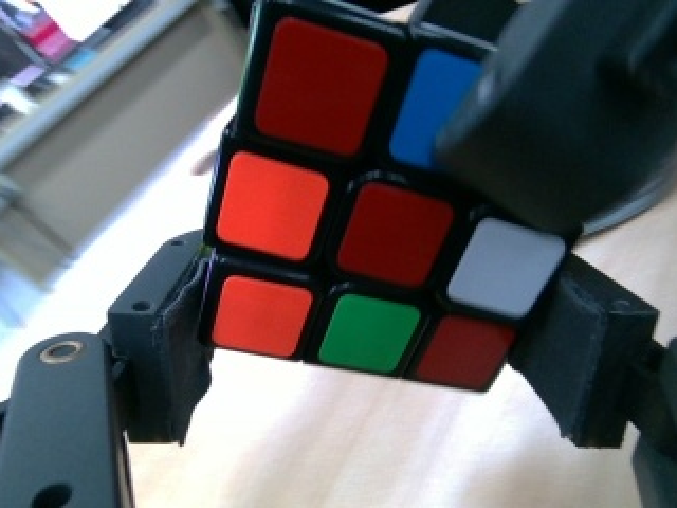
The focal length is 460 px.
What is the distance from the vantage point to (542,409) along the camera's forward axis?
162 mm

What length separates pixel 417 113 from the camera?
80mm

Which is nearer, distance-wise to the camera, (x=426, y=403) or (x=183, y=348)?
(x=183, y=348)

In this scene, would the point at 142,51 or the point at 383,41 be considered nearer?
the point at 383,41

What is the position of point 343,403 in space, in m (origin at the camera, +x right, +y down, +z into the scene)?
(0.002, 0.065, 0.201)

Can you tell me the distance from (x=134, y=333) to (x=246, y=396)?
17.1 centimetres

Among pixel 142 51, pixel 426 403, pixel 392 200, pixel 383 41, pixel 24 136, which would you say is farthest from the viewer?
pixel 142 51

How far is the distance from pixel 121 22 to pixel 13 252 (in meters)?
1.03

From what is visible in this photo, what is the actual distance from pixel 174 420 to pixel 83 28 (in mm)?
2137

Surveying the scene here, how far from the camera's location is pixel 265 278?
9.6cm

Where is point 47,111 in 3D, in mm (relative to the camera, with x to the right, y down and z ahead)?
(-894, -439, 1346)

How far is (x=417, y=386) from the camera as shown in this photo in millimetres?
190

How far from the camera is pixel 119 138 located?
1515mm

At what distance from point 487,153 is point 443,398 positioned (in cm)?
13.9

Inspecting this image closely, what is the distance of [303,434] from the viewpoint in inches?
7.84

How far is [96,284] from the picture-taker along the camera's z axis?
1.365ft

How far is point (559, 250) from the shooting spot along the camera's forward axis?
0.09m
